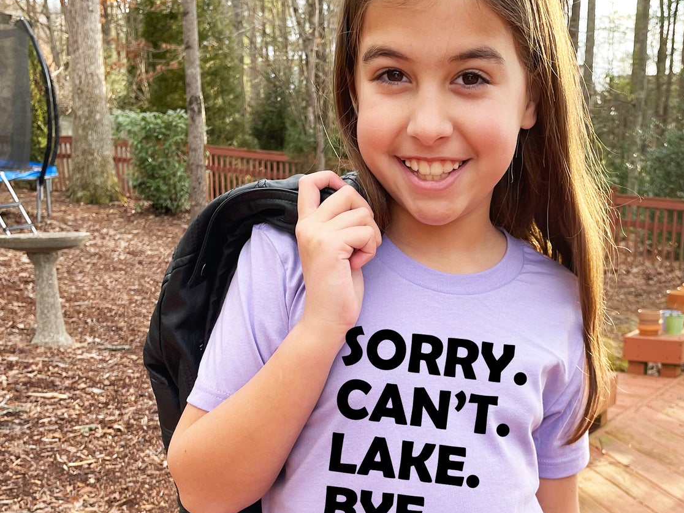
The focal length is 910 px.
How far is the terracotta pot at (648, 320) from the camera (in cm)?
556.2
